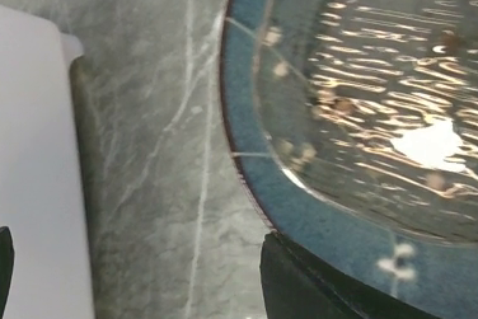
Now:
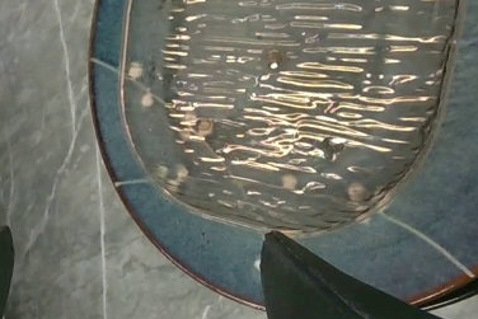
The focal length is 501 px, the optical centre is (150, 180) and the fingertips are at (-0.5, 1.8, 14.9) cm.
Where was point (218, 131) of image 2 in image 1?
[357, 114]
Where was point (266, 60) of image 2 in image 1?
[433, 41]
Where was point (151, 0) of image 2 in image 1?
out of view
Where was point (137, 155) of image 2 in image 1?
[262, 127]
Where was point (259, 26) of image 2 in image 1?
[431, 1]
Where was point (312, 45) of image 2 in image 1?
out of view
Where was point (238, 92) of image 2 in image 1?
[391, 74]
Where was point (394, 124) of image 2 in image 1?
out of view
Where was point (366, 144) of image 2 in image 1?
out of view
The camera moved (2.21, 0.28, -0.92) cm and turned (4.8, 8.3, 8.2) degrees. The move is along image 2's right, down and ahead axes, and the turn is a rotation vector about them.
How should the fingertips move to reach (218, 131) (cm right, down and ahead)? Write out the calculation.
In image 1: (357, 114)
Lens distortion: small
Corrected for the turn = (357, 114) rotated by (-4.8, -8.3, -8.2) degrees = (267, 136)
Shift in x = 267 - 218 = 49 px
Pixels from centre = 267 - 150 = 117 px
Depth = (focal length × move right - pixels from centre × move ahead) / shift = (501 × 2.21 - 117 × (-0.92)) / 49 = (1107.21 - (-107.64)) / 49 = 1214.85 / 49 = 24.8 cm
Right of the camera = (x - centre x) × depth / focal length = (218 - 150) × 24.8 / 501 = 3.4 cm
Down from the camera = (y - centre y) × depth / focal length = (131 - 180) × 24.8 / 501 = -2.4 cm
Offset = (right, down, depth) - fingertips = (3.4, -2.4, 24.8) - (-0.5, 1.8, 14.9) = (3.9, -4.2, 9.9) cm
Would closing now pinch that exact spot? no
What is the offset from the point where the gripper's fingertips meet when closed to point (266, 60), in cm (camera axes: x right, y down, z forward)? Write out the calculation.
In image 1: (433, 41)
Lens distortion: small
Corrected for the turn = (433, 41) rotated by (-4.8, -8.3, -8.2) degrees = (322, 62)
Shift in x = 322 - 266 = 56 px
Pixels from centre = 322 - 150 = 172 px
Depth = (focal length × move right - pixels from centre × move ahead) / shift = (501 × 2.21 - 172 × (-0.92)) / 56 = (1107.21 - (-158.24)) / 56 = 1265.45 / 56 = 22.6 cm
Right of the camera = (x - centre x) × depth / focal length = (266 - 150) × 22.6 / 501 = 5.2 cm
Down from the camera = (y - centre y) × depth / focal length = (60 - 180) × 22.6 / 501 = -5.4 cm
Offset = (right, down, depth) - fingertips = (5.2, -5.4, 22.6) - (-0.5, 1.8, 14.9) = (5.7, -7.2, 7.7) cm
Would closing now pinch that exact spot? no
